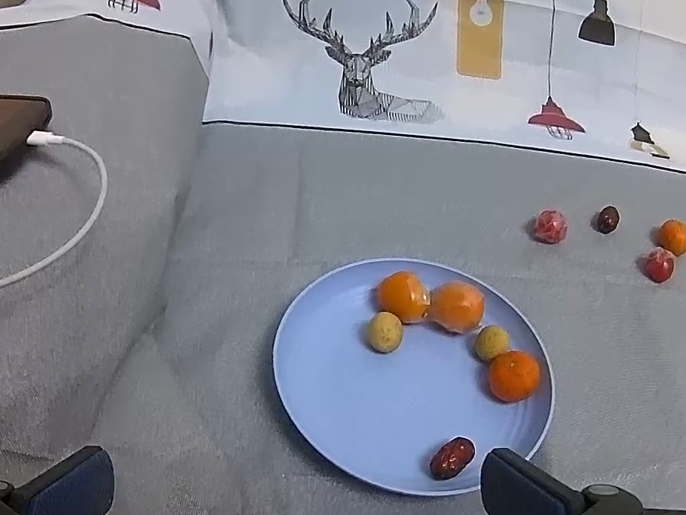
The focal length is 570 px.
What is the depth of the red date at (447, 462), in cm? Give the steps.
Real size ≈ 3.4 cm
Endpoints: (432, 477), (470, 440)
Size in pixels = √((470 − 432)² + (477 − 440)²) = 53 px
Depth = focal length × real size ÷ size in pixels = 570 × 3.4 ÷ 53 = 36.6 cm
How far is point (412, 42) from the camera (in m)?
0.646
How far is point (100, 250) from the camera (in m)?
0.313
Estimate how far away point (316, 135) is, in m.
0.593
